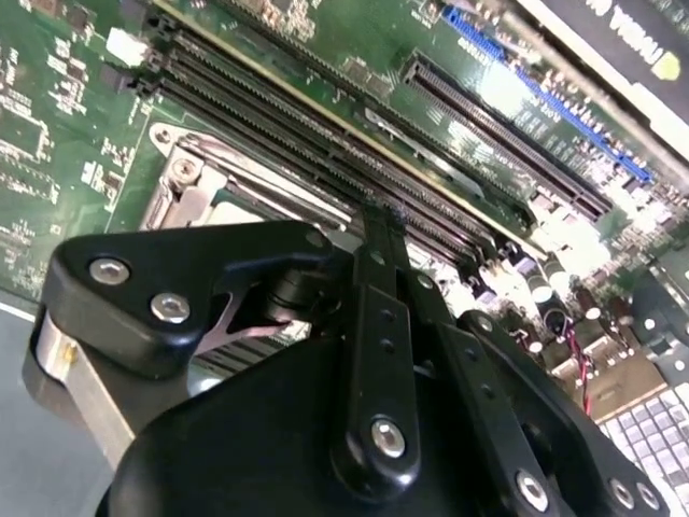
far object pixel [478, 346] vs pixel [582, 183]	Pixel [582, 183].
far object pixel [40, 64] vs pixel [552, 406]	Pixel [40, 64].
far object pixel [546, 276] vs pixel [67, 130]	Pixel [546, 276].
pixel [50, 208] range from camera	17.3cm.
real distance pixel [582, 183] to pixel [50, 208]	20.6cm.
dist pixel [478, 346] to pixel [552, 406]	2.1cm.
